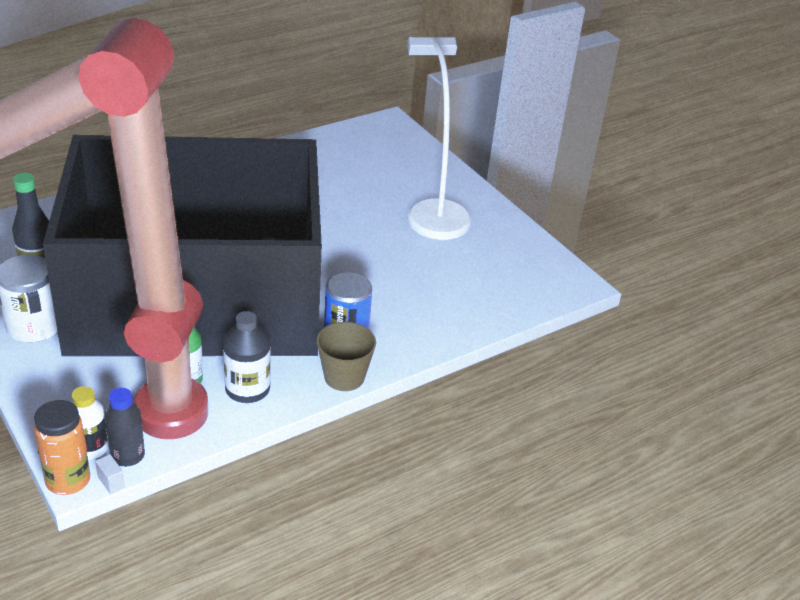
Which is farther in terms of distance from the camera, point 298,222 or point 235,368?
point 298,222

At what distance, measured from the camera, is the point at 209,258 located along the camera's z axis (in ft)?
5.308

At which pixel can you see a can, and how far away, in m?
(348,299), 1.704 m

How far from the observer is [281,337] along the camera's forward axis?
172.9 centimetres

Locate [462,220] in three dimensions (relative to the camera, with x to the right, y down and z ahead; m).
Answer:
(0.117, -0.149, 2.051)

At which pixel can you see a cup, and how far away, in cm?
(345, 347), 173.3 cm

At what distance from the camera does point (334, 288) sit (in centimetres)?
172.1

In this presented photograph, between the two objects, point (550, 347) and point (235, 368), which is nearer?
point (235, 368)

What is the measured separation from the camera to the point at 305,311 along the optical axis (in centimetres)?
169.9

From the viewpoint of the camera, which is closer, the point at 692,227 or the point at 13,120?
the point at 13,120

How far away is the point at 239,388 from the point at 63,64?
2.880 meters

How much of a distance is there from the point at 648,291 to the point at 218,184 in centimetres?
180.6

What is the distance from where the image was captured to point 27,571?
2.391m

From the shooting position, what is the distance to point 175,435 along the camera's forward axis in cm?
159.0

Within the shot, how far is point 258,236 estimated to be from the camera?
195.2 cm

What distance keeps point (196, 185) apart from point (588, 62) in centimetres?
134.1

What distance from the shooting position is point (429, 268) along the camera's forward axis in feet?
6.428

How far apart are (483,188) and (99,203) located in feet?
2.437

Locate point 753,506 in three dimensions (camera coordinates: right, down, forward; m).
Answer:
(0.867, 0.507, 2.691)
